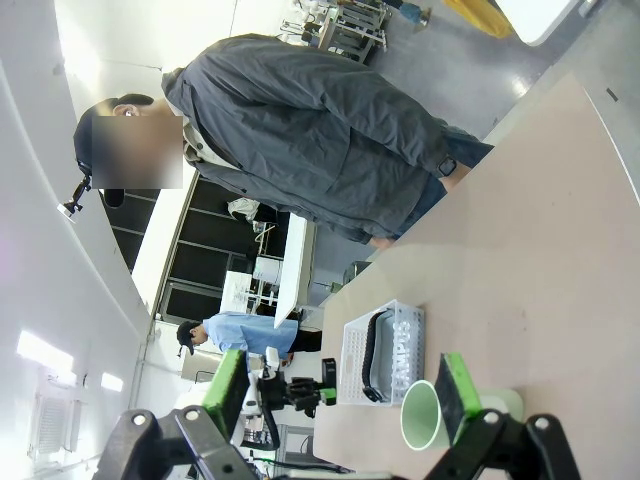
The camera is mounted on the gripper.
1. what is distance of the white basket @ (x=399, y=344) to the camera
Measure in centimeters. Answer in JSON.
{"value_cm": 66.8}
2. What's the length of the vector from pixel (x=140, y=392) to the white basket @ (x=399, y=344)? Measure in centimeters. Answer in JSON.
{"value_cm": 564.6}
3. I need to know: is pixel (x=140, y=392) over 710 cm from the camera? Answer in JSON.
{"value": false}
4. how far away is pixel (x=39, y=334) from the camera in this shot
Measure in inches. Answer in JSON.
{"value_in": 82.7}
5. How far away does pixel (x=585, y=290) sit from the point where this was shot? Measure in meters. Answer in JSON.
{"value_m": 0.361}
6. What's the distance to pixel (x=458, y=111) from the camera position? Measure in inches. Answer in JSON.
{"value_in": 85.0}
